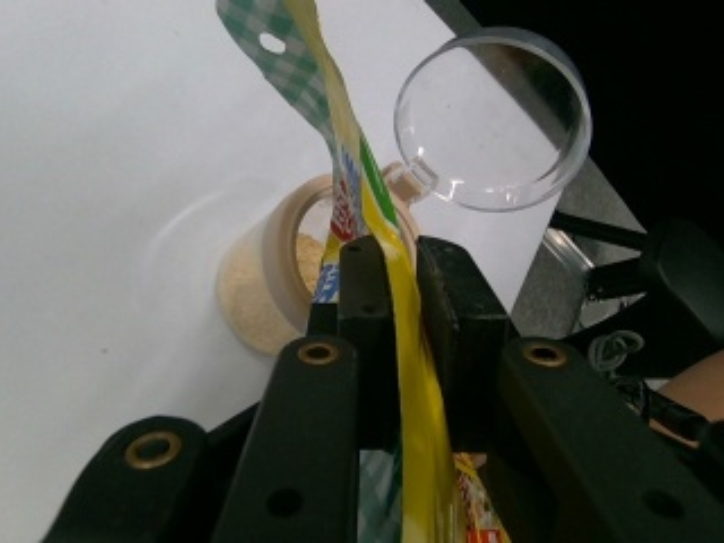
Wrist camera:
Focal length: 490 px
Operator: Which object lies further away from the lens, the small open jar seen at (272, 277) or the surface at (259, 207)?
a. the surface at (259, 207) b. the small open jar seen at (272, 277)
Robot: a
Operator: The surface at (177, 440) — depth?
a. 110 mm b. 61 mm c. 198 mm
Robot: b
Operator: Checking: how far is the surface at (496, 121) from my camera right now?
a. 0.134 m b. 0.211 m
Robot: b
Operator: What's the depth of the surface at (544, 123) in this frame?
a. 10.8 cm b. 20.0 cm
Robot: b
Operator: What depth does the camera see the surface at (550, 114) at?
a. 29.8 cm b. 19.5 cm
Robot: b
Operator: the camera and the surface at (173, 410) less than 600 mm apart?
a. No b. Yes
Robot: b
